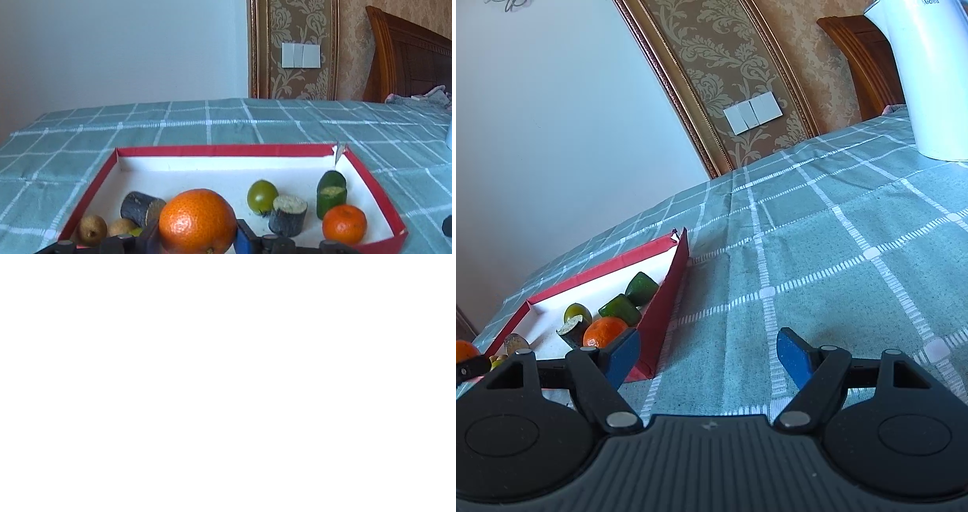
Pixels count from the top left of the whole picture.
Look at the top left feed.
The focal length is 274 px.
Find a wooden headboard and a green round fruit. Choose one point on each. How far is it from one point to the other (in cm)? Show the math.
Wooden headboard: pixel (407, 55), depth ≈ 96.3 cm
Green round fruit: pixel (261, 196), depth ≈ 26.7 cm
Gap in the image plane ≈ 109.7 cm
Depth gap = 96.3 - 26.7 = 69.6 cm
Distance = sqrt(gap in the image plane^2 + depth gap^2) = sqrt(109.7^2 + 69.6^2) = 129.9 cm
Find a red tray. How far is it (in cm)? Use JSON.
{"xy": [378, 186], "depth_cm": 25.7}
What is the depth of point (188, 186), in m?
0.330
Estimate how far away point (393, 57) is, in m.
0.916
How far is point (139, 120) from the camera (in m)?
0.564
